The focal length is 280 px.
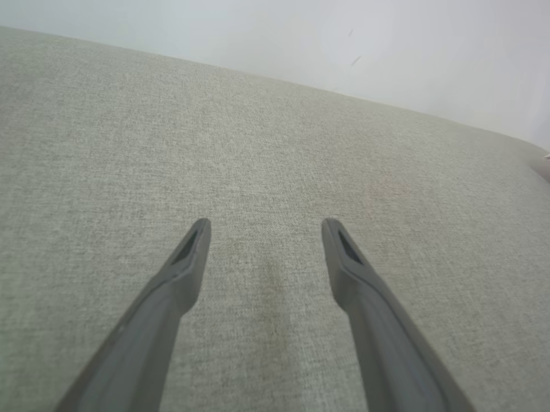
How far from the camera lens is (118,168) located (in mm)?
133

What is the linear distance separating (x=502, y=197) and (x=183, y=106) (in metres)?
0.287

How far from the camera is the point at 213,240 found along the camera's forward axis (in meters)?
0.123

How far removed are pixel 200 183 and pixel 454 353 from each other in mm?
145

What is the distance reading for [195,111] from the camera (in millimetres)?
189

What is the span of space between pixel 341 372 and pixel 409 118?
12.68 inches

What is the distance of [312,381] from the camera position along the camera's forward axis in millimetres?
101

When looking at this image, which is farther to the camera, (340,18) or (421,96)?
(421,96)

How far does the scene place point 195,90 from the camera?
0.697 ft

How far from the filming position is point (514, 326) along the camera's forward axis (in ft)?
0.505

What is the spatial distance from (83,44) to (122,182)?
17.7 cm

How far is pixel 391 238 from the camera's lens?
0.536 ft

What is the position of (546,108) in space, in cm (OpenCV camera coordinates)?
(64.5, -23.2, 65.1)

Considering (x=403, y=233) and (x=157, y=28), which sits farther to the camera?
(x=157, y=28)

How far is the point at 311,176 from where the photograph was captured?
0.177m

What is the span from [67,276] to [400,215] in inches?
6.98

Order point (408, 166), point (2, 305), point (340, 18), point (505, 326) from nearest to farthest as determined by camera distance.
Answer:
point (2, 305) → point (505, 326) → point (408, 166) → point (340, 18)

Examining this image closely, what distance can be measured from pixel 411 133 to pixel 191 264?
11.45 inches

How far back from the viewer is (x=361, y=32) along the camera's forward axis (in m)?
0.430

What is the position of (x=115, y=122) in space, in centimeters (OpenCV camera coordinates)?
(-9.3, -4.9, 15.5)

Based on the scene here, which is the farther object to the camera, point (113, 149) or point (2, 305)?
point (113, 149)

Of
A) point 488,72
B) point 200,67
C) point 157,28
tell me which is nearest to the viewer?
point 200,67

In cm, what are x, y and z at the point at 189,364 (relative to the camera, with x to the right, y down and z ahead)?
(-2.8, 5.3, 9.2)
